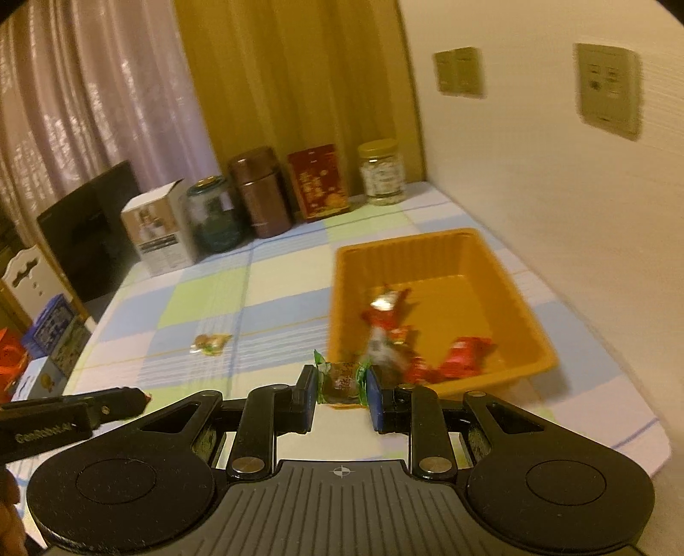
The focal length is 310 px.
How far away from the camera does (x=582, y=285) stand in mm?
321

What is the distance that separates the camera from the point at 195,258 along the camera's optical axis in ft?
2.270

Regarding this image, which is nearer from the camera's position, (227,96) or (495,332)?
(495,332)

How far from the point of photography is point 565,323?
0.336 meters

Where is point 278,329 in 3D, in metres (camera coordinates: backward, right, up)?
(-0.454, -0.087, -0.047)

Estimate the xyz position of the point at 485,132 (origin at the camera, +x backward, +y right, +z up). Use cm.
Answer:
(-44.1, 24.1, 27.2)

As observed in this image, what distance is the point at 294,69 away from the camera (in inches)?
22.85

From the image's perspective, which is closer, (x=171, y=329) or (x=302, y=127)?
(x=171, y=329)

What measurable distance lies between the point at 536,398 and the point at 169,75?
1755 millimetres

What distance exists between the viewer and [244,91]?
59.2 centimetres

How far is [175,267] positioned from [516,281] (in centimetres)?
69.7

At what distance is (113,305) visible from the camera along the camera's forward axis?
0.629 metres

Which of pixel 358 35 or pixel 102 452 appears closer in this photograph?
pixel 102 452

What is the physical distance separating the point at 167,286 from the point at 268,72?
531 mm

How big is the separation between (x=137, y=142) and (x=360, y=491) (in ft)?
5.909

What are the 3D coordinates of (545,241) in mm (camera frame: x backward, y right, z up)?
(-381, 290, 78)

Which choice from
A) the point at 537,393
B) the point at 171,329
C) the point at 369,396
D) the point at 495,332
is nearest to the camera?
the point at 369,396

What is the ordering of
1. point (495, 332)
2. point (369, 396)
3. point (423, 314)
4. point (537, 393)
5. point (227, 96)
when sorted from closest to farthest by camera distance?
point (369, 396)
point (537, 393)
point (495, 332)
point (423, 314)
point (227, 96)

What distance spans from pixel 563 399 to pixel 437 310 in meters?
0.201

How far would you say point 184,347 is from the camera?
1.525 feet

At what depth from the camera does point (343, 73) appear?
0.601 m

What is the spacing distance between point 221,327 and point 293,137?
0.465 m

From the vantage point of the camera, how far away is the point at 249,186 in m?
0.638
